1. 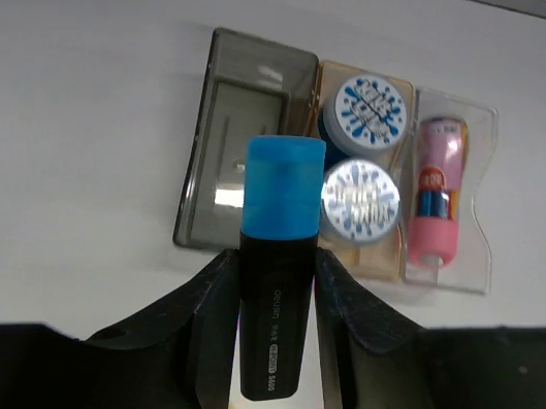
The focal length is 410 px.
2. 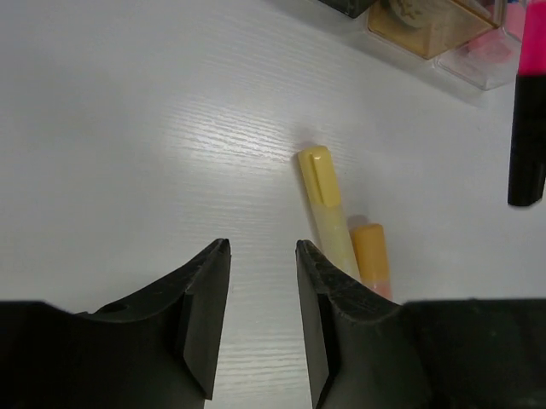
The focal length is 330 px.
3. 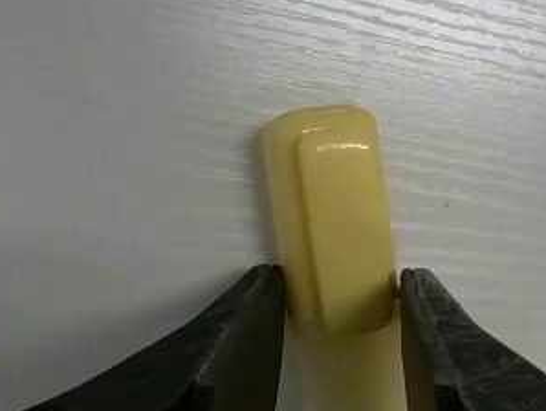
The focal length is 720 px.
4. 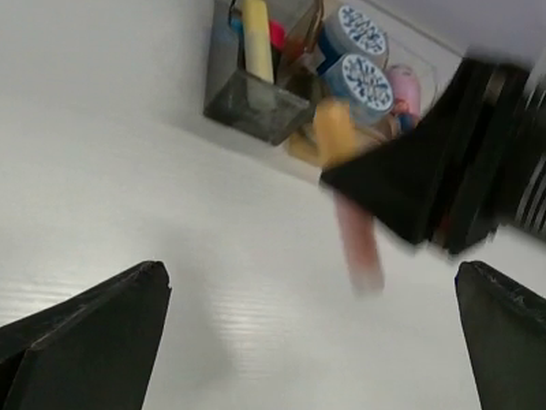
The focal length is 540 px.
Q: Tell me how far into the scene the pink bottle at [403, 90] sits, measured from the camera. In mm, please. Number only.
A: 557
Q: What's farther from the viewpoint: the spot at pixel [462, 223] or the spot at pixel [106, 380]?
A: spot at pixel [462, 223]
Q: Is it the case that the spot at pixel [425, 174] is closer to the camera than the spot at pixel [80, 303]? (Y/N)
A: N
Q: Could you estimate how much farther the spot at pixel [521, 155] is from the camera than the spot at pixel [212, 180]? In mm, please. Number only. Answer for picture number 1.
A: 78
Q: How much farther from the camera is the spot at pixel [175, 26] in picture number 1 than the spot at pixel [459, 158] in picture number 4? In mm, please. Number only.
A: 114
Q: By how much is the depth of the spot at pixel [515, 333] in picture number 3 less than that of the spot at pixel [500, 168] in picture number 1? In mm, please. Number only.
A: 245
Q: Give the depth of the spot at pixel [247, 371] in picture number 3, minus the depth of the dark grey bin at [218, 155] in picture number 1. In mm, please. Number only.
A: -231
